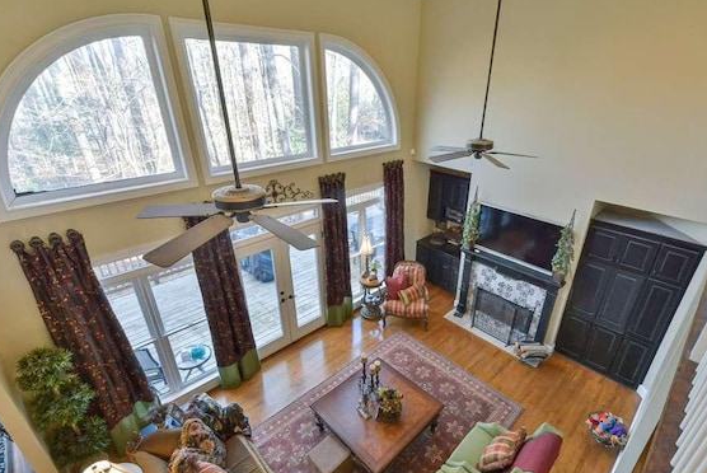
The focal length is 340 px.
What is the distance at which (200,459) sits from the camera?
9.82 ft

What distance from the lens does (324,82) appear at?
14.8ft

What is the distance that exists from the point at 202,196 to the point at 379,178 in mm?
2688

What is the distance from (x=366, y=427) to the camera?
353cm

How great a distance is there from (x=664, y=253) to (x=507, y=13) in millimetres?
3380

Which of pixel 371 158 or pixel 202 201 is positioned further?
pixel 371 158

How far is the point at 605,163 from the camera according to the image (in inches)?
150

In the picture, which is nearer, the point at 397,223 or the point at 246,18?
the point at 246,18

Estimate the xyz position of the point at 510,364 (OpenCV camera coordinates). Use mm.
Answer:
(2292, 1863, 4837)

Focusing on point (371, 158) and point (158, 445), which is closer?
point (158, 445)

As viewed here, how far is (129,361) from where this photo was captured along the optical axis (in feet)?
12.3

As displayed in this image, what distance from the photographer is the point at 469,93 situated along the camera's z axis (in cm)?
487

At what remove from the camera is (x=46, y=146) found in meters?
3.18

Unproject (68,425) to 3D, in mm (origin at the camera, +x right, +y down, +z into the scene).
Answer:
(-2596, 1728, 3232)

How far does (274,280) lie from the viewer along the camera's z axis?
493 centimetres

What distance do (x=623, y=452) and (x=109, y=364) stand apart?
5.18 m

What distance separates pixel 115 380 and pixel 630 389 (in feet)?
20.3

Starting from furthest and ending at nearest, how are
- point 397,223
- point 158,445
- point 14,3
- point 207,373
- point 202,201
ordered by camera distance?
point 397,223, point 207,373, point 202,201, point 158,445, point 14,3

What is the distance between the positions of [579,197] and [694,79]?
1.48 metres

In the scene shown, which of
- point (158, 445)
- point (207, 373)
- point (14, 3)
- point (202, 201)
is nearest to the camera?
point (14, 3)

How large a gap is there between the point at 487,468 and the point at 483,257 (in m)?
3.05

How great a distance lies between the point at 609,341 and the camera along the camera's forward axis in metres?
4.36

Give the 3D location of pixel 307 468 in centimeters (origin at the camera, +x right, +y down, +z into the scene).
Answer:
(-49, 249, 364)
